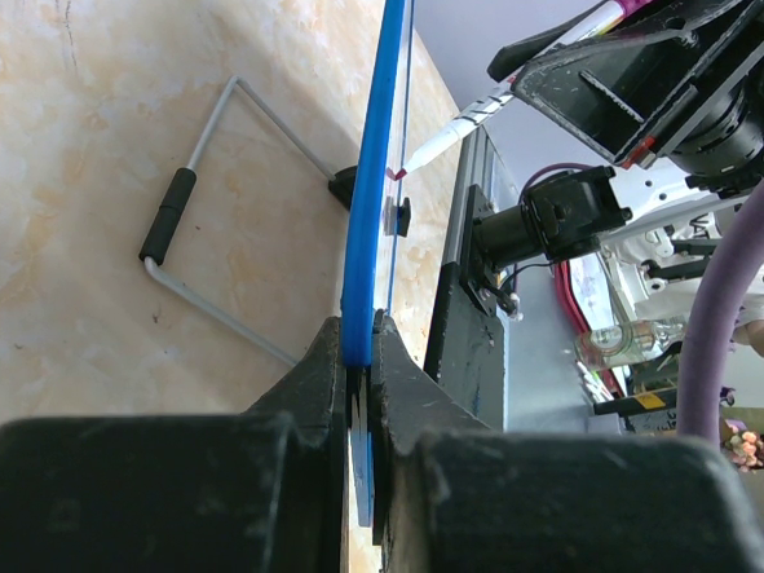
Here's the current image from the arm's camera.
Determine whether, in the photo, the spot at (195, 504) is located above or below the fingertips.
below
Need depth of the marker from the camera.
9.0 in
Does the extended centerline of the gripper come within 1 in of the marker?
no
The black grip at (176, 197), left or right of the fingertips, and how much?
3.4 in left
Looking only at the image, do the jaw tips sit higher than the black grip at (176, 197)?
no
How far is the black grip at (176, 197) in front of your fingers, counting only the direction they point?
3.7 in
